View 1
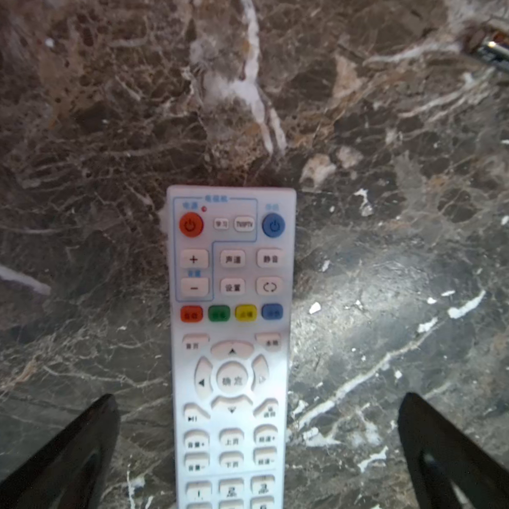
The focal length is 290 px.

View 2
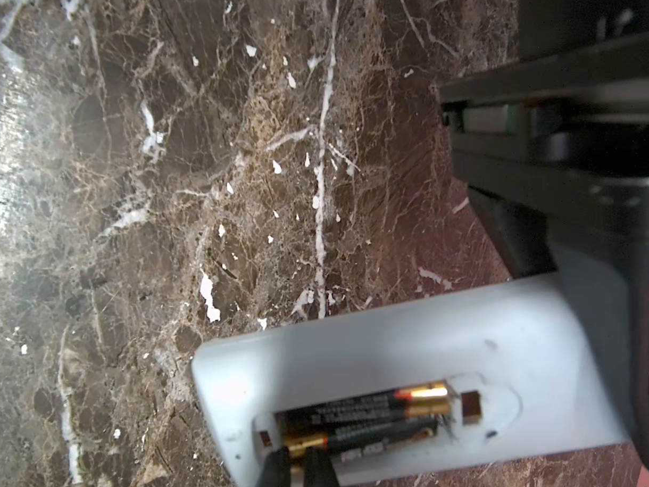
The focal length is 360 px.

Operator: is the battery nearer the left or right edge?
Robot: Right.
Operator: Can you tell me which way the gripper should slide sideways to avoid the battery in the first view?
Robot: Left.
